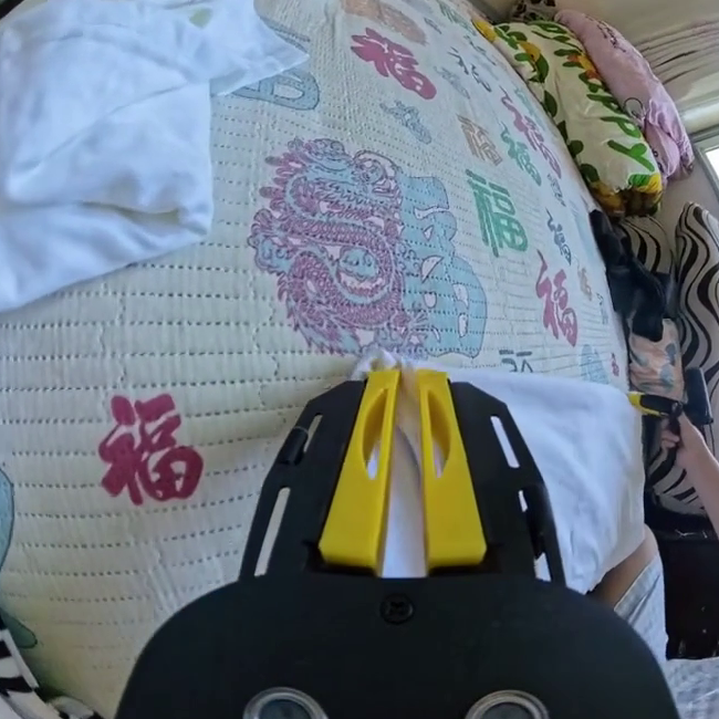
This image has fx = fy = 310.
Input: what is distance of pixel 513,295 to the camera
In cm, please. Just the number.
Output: 31.4
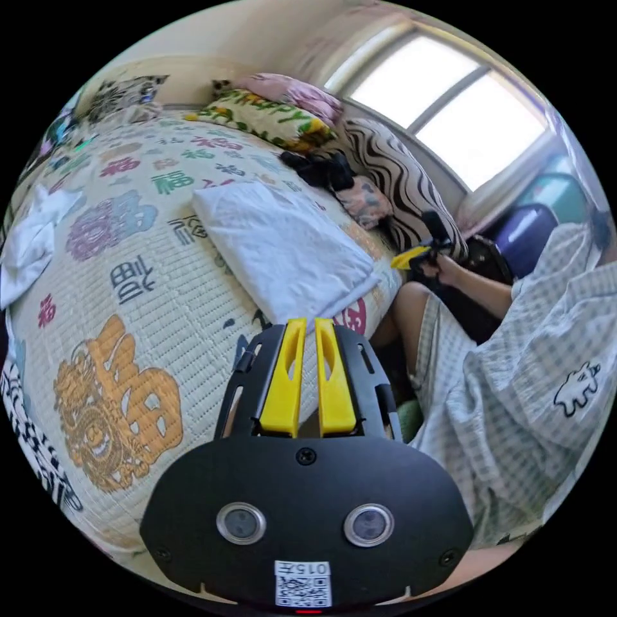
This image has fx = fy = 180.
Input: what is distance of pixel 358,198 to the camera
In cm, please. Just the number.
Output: 66.8
